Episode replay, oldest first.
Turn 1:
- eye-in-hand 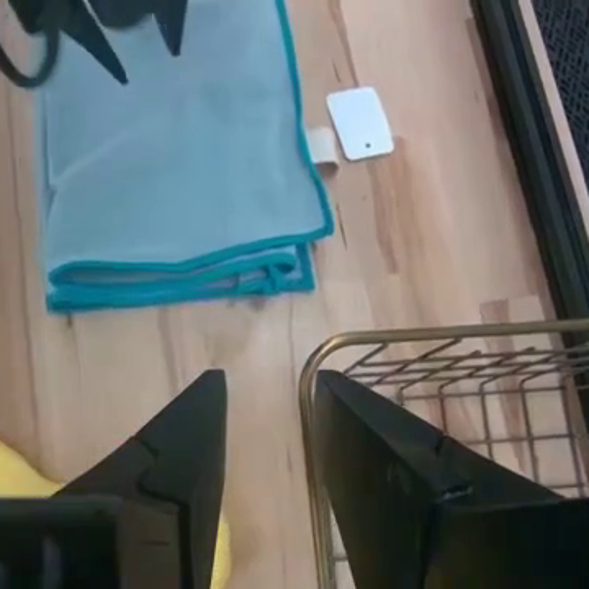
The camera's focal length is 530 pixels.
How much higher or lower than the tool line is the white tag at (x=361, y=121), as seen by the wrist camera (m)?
0.042 up
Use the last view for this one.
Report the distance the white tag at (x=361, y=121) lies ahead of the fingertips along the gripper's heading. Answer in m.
0.274
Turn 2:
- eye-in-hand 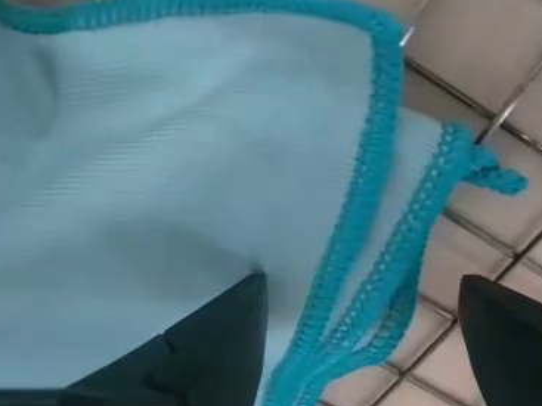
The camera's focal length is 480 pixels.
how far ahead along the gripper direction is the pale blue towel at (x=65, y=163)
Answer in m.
0.011
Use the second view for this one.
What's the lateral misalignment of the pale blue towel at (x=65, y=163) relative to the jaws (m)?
0.069 to the left
